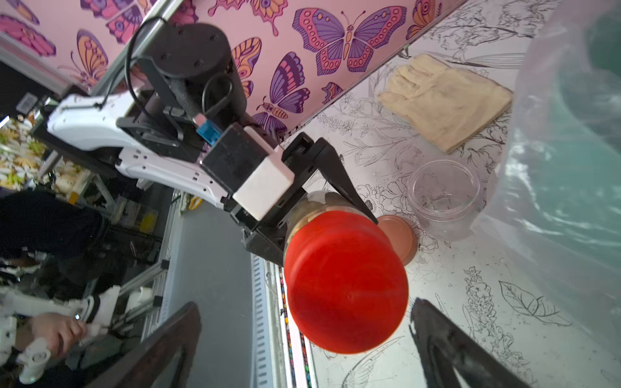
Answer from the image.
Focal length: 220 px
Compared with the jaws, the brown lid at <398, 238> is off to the right.
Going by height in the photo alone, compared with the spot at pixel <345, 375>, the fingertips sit higher.
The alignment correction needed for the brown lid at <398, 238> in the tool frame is 15.2 cm to the right and 13.8 cm down.
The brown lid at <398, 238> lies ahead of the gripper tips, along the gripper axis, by 22.7 cm.
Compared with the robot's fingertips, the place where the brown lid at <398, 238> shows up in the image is higher.
